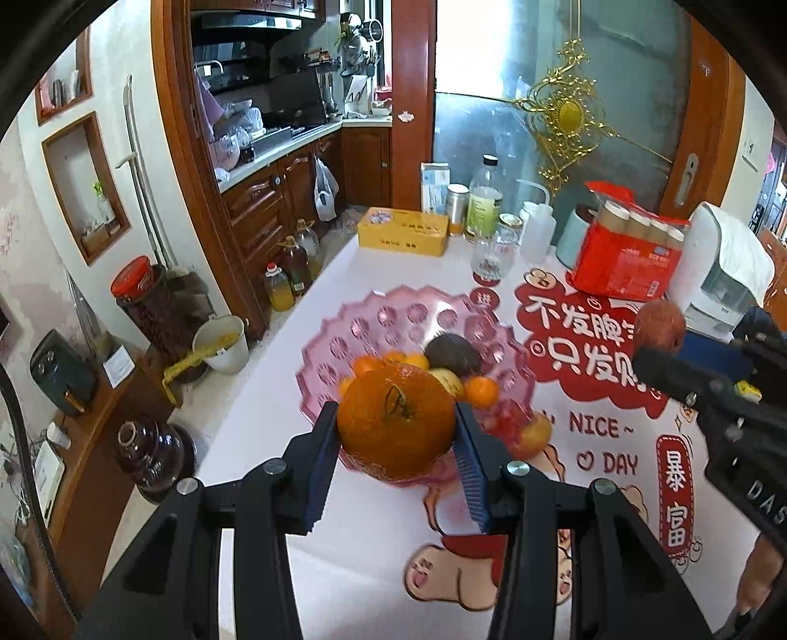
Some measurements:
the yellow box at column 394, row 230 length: 18 cm
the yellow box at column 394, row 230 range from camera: 58 cm
